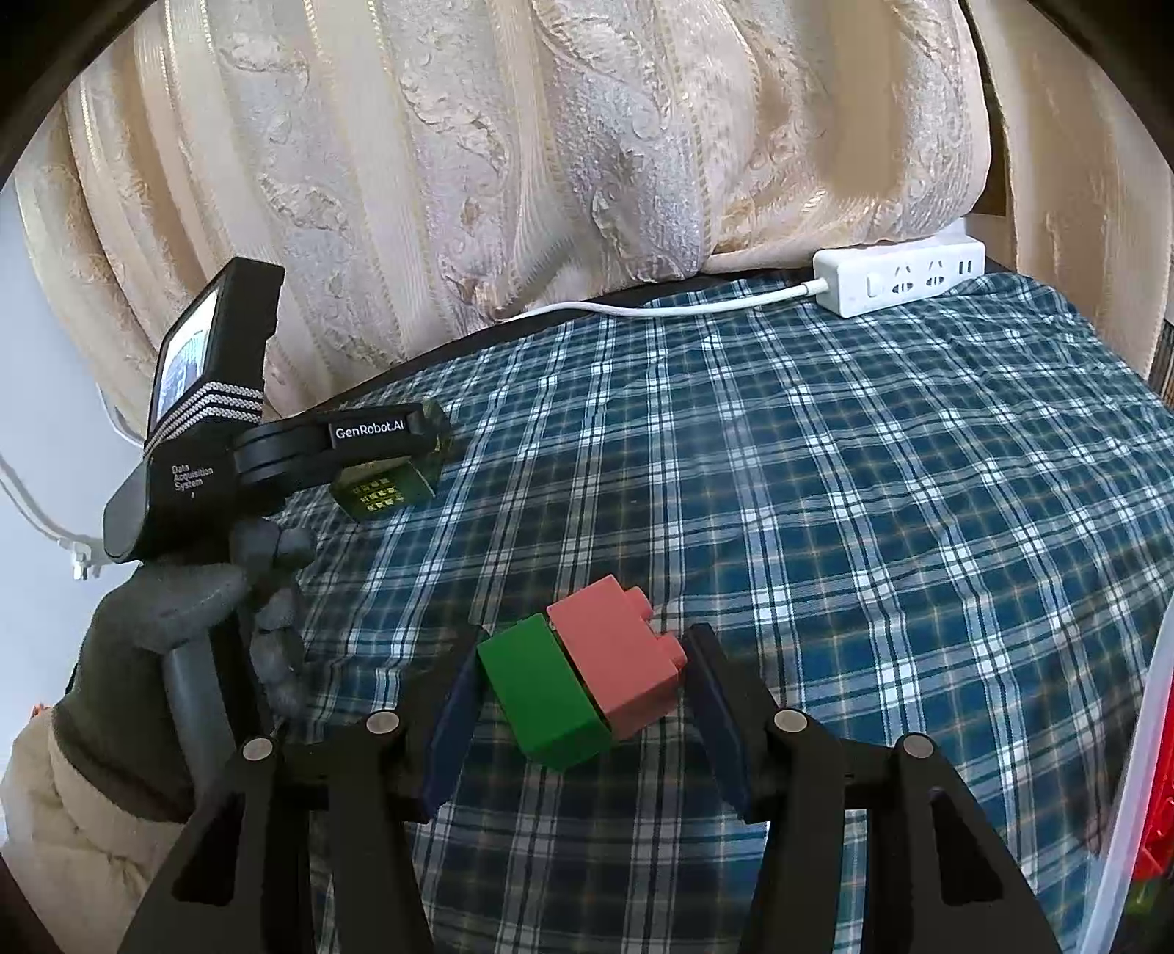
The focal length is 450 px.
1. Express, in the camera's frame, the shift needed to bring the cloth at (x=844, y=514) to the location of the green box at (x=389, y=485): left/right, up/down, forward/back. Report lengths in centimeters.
left 21.7 centimetres, then up 1.7 centimetres, then forward 8.4 centimetres
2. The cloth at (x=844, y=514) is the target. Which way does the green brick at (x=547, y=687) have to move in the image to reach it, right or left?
right
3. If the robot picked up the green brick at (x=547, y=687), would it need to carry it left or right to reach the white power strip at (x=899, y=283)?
right
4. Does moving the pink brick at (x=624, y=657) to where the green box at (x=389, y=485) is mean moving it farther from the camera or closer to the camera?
farther
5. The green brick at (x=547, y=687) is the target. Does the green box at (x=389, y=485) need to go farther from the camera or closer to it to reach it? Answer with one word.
closer
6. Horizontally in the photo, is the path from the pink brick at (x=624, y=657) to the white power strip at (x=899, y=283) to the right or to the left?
right
